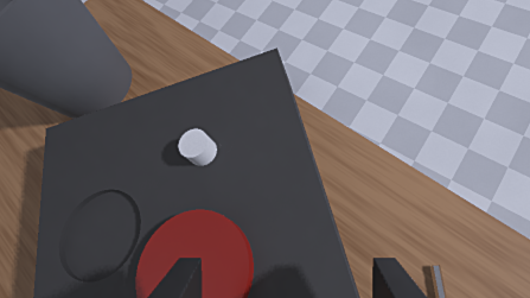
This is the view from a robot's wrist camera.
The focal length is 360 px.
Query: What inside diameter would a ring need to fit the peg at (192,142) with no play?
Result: 1.4 centimetres.
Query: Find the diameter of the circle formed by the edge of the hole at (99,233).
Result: 4.2 centimetres.
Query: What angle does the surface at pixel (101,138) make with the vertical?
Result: 90°.
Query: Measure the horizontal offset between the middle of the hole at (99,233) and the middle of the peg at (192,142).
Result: 6.1 centimetres.
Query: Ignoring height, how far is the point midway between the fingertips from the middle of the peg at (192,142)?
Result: 7.8 centimetres.
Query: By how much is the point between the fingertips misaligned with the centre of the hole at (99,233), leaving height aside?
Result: 10.0 centimetres.
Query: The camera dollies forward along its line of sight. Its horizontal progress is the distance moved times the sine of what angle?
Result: 26°.
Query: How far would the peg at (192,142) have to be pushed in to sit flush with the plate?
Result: 1.2 centimetres.
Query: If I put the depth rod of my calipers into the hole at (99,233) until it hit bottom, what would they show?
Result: 0.4 centimetres.
